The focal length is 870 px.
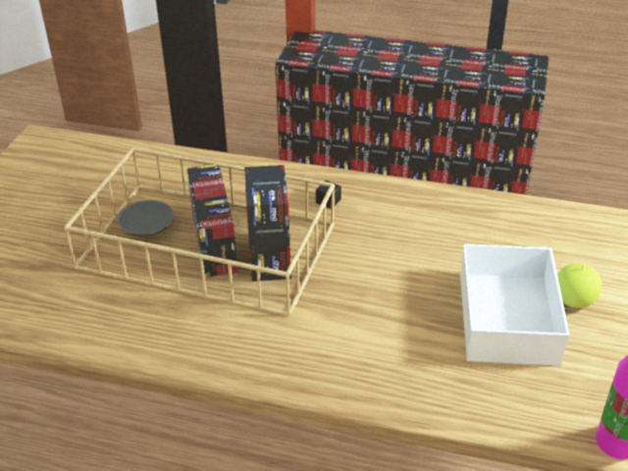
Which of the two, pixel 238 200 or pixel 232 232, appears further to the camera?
pixel 238 200

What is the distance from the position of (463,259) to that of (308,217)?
0.994ft

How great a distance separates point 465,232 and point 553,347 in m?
0.325

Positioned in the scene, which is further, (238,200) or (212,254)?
(238,200)

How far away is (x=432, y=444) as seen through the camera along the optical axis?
1.209 metres

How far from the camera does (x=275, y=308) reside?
139.1 centimetres

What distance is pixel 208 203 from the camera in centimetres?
143.5

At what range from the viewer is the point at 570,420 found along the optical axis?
1215 millimetres

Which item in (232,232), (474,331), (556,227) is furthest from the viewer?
(556,227)

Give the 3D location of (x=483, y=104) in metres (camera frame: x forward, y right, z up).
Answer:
(2.675, 0.521, 0.403)

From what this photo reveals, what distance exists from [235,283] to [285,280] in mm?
83

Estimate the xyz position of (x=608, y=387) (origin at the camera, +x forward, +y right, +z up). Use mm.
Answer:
(1260, 427, -220)

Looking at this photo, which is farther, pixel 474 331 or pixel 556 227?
pixel 556 227

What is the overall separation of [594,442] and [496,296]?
29.7 cm

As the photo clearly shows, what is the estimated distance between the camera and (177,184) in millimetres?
1651

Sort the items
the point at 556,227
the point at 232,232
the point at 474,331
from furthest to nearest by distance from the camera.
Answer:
the point at 556,227 → the point at 232,232 → the point at 474,331

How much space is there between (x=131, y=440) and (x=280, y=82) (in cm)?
121.5

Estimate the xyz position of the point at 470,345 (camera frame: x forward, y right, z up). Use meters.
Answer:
(1.280, 0.230, -0.162)

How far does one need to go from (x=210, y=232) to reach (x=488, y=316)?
46.0 cm

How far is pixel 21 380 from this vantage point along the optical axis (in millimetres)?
2449

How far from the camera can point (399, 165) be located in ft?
9.501

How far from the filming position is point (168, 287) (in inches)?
55.98

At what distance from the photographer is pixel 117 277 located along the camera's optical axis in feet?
4.739
